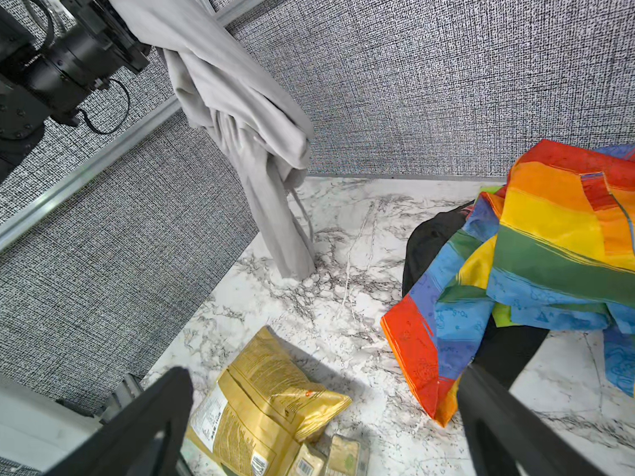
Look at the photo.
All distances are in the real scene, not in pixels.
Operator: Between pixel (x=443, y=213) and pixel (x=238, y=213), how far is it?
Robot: 63 centimeters
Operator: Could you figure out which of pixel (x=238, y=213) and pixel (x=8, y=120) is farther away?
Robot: pixel (x=238, y=213)
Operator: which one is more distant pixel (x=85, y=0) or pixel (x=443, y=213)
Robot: pixel (x=443, y=213)
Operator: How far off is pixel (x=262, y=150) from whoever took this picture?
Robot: 42 centimeters
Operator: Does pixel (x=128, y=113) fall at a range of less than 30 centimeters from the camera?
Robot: no
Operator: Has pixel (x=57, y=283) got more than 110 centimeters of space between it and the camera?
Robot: no
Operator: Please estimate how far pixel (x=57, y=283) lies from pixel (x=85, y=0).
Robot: 55 centimeters
